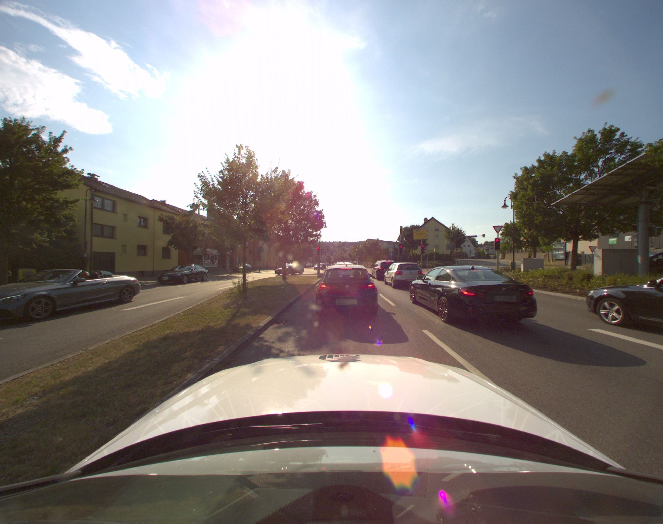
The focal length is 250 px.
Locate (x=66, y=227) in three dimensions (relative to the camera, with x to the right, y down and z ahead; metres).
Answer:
(-14.91, -1.82, 13.70)

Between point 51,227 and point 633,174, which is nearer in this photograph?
point 633,174

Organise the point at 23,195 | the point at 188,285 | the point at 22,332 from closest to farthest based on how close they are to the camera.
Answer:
the point at 22,332
the point at 23,195
the point at 188,285

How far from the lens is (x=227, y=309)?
730cm

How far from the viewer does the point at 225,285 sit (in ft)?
54.2

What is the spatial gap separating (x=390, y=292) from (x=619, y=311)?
763cm

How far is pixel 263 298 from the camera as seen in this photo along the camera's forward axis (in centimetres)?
931

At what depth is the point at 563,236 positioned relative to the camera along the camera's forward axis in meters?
15.7

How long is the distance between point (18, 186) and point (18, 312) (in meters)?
8.45

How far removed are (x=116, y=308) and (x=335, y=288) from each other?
25.9 feet

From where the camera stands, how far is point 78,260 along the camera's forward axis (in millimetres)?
18372

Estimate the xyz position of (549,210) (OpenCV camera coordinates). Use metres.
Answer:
(11.59, -2.70, 13.48)

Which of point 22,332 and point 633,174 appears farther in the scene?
point 633,174

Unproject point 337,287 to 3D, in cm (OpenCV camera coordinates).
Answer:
(3, 72, 663)

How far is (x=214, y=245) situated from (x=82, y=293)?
87.4ft

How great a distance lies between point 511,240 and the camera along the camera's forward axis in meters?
26.0

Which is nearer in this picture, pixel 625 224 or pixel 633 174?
pixel 633 174

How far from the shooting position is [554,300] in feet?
29.5

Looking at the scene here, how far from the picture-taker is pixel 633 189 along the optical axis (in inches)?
396

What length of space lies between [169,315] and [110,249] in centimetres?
1984

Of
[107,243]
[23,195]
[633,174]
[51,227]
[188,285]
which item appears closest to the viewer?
[633,174]

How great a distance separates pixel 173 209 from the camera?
33595mm

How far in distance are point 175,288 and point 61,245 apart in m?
10.5
